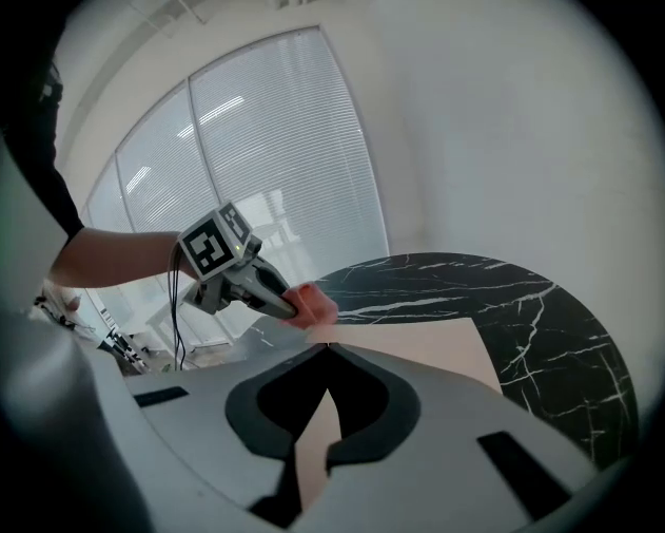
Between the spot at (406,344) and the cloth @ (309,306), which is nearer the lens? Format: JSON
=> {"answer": "spot at (406,344)"}
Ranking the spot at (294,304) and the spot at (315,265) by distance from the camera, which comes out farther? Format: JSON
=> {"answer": "spot at (315,265)"}
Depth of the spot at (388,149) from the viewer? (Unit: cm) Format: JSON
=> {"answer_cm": 88.5}
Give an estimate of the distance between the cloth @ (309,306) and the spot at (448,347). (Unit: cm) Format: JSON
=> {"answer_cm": 20.3}
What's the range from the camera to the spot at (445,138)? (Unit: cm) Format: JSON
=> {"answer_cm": 57.6}
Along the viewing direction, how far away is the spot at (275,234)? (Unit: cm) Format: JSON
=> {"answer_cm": 109.6}
